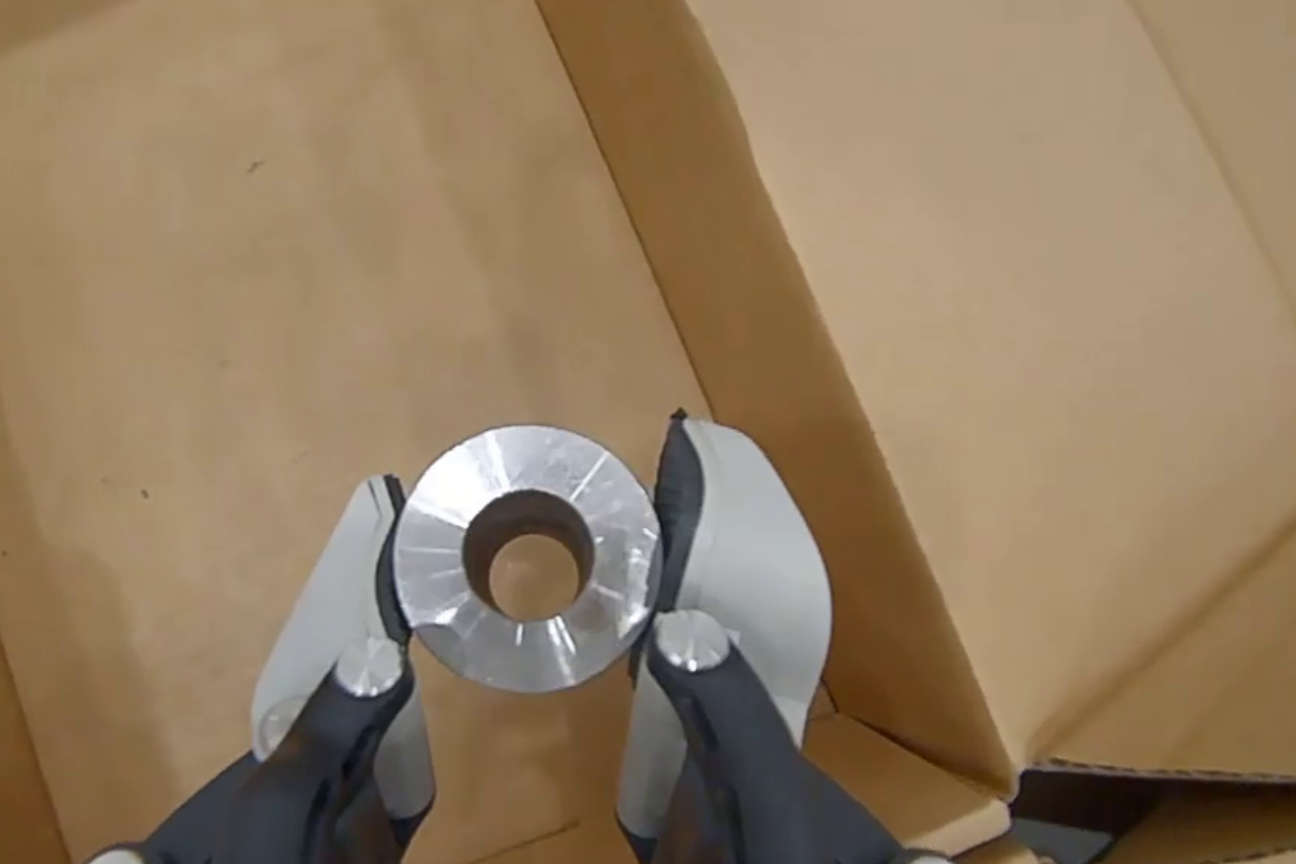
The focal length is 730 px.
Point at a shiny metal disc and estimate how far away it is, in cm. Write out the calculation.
Location: (502, 485)
Endpoints: (392, 558), (658, 558)
Size in pixels = 658 - 392 = 266 px
Physical size ~ 3.9 cm
Distance = focal length * physical size / size in pixels = 730 * 3.9 / 266 = 10.7 cm
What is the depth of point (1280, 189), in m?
0.215
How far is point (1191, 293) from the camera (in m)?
0.187
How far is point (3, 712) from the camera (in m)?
0.183
